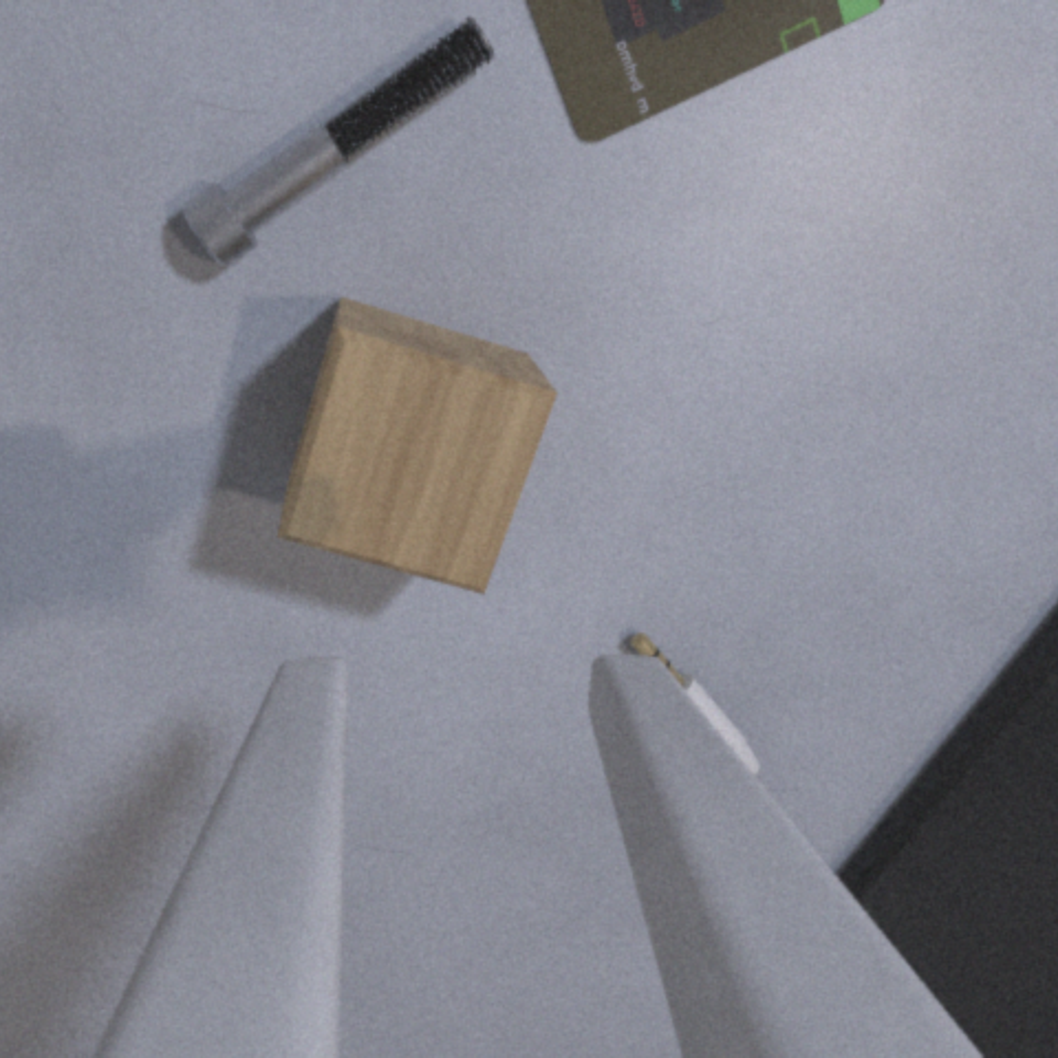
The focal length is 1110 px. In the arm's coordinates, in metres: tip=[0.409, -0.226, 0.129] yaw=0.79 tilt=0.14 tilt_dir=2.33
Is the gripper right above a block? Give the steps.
Block: at (415, 446)
Going straight down, the gripper lands at: (430, 492)
Gap right in the picture ≈ -0.002 m
Gap up in the picture ≈ 0.008 m
Picture right, in the arm's axes = (cos(yaw), sin(yaw)) = (cos(0.79), sin(0.79)) = (0.704, 0.710)
Picture up, in the arm's axes = (-sin(yaw), cos(yaw)) = (-0.710, 0.704)
Move = gap right × picture right + gap up × picture up = -0.002 × (0.704, 0.710) + 0.008 × (-0.710, 0.704) = (-0.007, 0.004) m
Goal = tip + move = (0.409, -0.226) + (-0.007, 0.004) = (0.402, -0.222) m
Distance to move = √((-0.007)² + 0.004²) = 0.008 m
Lined up (within 0.02 m)? 0.008 < 0.02, so yes
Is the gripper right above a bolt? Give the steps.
Bolt: at (329, 146)
Going straight down, the gripper lands at: (430, 492)
Gap right in the picture ≈ -0.015 m
Gap up in the picture ≈ 0.050 m
Picture right, in the arm's axes = (cos(yaw), sin(yaw)) = (cos(0.79), sin(0.79)) = (0.704, 0.710)
Picture up, in the arm's axes = (-sin(yaw), cos(yaw)) = (-0.710, 0.704)
Move = gap right × picture right + gap up × picture up = -0.015 × (0.704, 0.710) + 0.050 × (-0.710, 0.704) = (-0.046, 0.025) m
Goal = tip + move = (0.409, -0.226) + (-0.046, 0.025) = (0.363, -0.201) m
Distance to move = √((-0.046)² + 0.025²) = 0.052 m
Lined up (within 0.02 m)? 0.052 ≥ 0.02, so no
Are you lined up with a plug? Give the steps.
Plug: at (704, 699)
Going straight down, the gripper lands at: (430, 492)
Gap right in the picture ≈ 0.056 m
Gap up in the picture ≈ -0.053 m
Picture right, in the arm's axes = (cos(yaw), sin(yaw)) = (cos(0.79), sin(0.79)) = (0.704, 0.710)
Picture up, in the arm's axes = (-sin(yaw), cos(yaw)) = (-0.710, 0.704)
Move = gap right × picture right + gap up × picture up = 0.056 × (0.704, 0.710) + (-0.053) × (-0.710, 0.704) = (0.077, 0.002) m
Goal = tip + move = (0.409, -0.226) + (0.077, 0.002) = (0.486, -0.224) m
Distance to move = √(0.077² + 0.002²) = 0.077 m
Lined up (within 0.02 m)? 0.077 ≥ 0.02, so no
